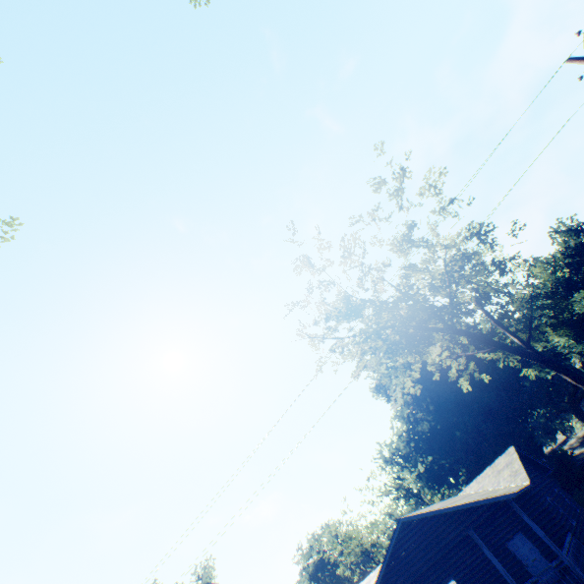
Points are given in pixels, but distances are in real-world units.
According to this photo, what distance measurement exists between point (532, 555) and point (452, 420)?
68.5ft

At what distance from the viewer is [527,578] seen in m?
16.9

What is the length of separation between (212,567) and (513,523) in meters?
78.1

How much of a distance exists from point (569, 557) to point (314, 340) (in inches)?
604

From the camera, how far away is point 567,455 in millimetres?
34928

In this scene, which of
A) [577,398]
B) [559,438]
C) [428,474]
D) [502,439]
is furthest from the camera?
[559,438]

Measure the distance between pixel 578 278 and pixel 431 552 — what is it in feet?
191

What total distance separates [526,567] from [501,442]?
1008 inches

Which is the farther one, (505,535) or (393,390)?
(393,390)

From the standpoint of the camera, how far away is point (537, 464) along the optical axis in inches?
983

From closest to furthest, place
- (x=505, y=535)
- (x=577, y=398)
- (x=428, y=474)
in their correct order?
(x=505, y=535) < (x=428, y=474) < (x=577, y=398)

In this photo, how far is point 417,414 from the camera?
37.6 m

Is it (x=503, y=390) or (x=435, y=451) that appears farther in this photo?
(x=503, y=390)

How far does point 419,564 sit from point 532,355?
40.4 ft

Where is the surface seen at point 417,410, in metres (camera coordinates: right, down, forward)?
(14.11, 13.42, 35.19)

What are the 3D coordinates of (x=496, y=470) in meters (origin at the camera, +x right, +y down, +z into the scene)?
(14.37, 12.63, 22.02)

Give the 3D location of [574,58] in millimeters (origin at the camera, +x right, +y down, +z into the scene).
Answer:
(10175, -8350, 11677)

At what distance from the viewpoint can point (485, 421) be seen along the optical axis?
37109mm

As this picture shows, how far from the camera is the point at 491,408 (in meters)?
36.1

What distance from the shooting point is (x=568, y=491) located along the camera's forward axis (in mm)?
33521

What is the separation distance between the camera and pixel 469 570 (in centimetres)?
1858

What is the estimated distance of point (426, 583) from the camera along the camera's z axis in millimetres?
19704

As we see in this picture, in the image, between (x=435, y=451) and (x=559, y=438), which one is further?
(x=559, y=438)
